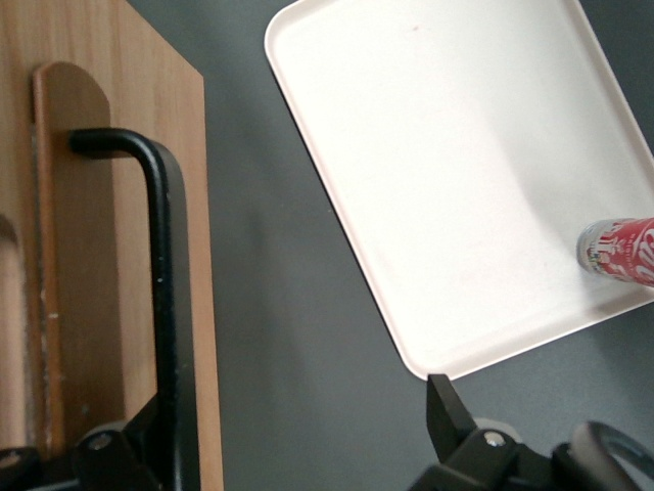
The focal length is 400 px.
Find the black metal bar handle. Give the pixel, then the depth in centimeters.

(165, 297), 11.4 centimeters

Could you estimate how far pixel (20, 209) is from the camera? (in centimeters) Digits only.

11.0

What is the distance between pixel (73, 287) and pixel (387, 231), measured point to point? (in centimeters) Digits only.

29.5

